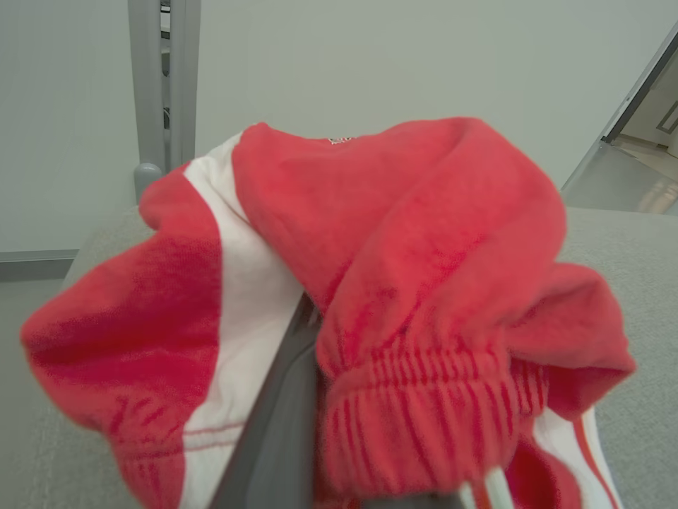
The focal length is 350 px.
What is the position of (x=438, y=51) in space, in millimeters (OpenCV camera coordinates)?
(155, -315, 536)

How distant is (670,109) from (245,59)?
4249mm

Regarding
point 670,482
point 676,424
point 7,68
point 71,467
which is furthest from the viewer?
point 7,68

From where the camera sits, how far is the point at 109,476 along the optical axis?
0.118 metres

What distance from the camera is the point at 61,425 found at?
0.133 metres

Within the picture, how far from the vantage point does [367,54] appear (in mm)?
499

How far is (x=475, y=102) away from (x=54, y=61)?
631 mm

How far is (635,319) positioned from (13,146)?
661mm

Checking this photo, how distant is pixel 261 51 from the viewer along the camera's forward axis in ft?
1.462

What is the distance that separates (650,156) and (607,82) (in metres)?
3.358

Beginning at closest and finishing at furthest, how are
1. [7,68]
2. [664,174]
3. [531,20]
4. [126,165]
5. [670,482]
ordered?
[670,482]
[7,68]
[126,165]
[531,20]
[664,174]

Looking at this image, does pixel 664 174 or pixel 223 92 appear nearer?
pixel 223 92

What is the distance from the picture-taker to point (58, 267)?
0.544m

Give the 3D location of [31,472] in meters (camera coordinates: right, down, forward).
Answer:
(-0.119, 0.085, 0.123)

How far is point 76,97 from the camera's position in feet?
1.305

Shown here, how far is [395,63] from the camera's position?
1.723 feet

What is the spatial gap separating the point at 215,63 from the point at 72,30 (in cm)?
15.7

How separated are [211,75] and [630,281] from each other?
0.507 metres

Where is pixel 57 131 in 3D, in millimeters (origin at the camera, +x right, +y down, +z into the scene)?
(-355, -156, 412)

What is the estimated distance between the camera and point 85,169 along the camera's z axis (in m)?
0.454

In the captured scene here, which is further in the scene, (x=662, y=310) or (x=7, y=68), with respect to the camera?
(x=7, y=68)

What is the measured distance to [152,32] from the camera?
0.389 meters

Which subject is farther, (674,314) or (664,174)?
(664,174)
